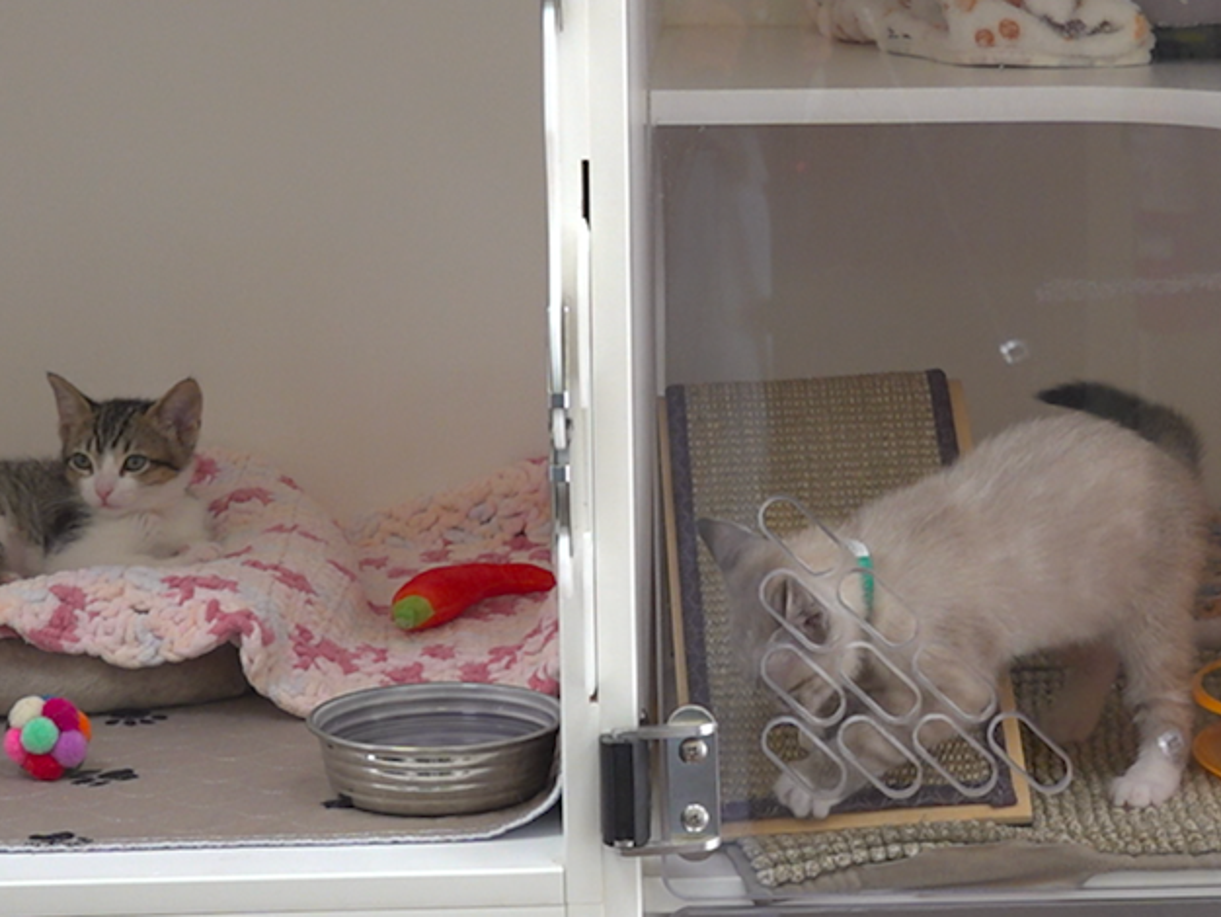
Is the camera more than 0.76 metres away from the woven beige mat @ (1214, 832)? Reply YES or NO.
=> YES
Can you tell how far the cardboard scratcher ramp @ (829, 484) is from the camera, in m? Tell me briefly.
=> Maybe 1.43 metres.
What is the distance between the camera and the stainless steel bowl @ (437, 746), in m? Tell me briefly.
=> I'd say 1.53 metres.
Let me know the depth of the door latch @ (664, 787). Report lengths in m. Tell me briefly.
=> The camera is 1.42 metres from the door latch @ (664, 787).
Camera-to-point (839, 426) range, in m? Tell me briefly.
=> It's 1.42 metres away.
checking depth order, point (1147, 590) or point (484, 45) nearer the camera? Tell me briefly.
=> Point (1147, 590), I think.
So how far away from us is point (1032, 164) in this picture, in m? Tell me briefly.
=> Roughly 1.40 metres.
Between the cardboard scratcher ramp @ (829, 484) and the woven beige mat @ (1214, 832), how far is it, in m? Tell me briefly.
=> approx 0.28 metres
